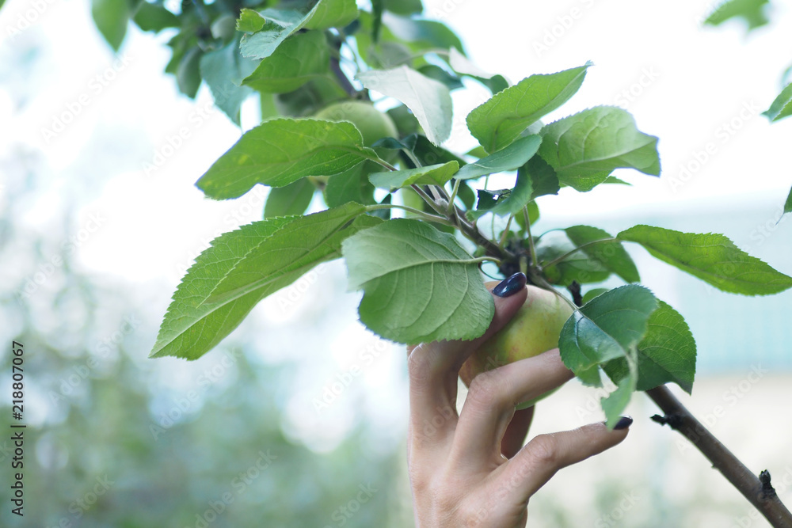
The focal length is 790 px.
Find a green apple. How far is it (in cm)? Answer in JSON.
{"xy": [521, 335], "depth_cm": 31.9}
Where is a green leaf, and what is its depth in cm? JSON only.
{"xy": [208, 271], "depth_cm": 31.0}
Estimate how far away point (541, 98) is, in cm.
29.5
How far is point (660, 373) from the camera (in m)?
0.31
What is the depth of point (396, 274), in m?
0.28
